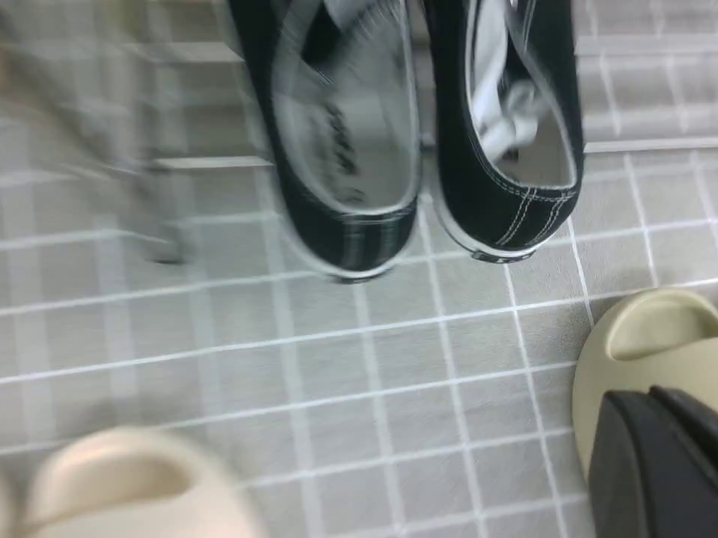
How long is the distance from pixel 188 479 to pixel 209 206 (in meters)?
0.16

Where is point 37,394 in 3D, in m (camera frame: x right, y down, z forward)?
(-0.185, 0.072, 0.396)

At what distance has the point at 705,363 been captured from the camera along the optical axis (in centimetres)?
37.0

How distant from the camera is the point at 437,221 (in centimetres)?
43.5

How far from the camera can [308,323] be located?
41.5cm

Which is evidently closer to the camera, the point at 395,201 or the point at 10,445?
the point at 395,201

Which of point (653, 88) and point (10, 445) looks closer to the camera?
point (10, 445)

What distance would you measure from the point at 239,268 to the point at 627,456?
34.3cm

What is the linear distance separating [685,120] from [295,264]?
0.29 m

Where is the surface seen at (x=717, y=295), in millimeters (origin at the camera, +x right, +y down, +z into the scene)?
(236, 17, 439)

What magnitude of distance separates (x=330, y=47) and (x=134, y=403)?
0.23m

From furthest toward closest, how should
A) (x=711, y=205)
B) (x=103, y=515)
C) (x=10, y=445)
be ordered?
1. (x=711, y=205)
2. (x=10, y=445)
3. (x=103, y=515)

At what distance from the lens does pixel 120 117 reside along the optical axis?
0.43m

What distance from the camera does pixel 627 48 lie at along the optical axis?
0.47 metres

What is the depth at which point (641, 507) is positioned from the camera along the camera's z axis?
0.09m

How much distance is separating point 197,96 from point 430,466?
0.899ft

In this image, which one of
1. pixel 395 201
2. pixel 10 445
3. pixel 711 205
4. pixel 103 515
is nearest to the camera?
pixel 395 201

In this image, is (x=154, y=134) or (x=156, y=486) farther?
(x=154, y=134)

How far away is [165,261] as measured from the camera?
415 millimetres

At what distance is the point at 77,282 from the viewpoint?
410 mm

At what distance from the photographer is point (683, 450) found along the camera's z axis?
95 millimetres

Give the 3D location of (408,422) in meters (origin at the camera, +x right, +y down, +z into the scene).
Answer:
(0.030, 0.093, 0.407)

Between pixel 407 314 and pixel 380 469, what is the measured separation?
9.5 cm
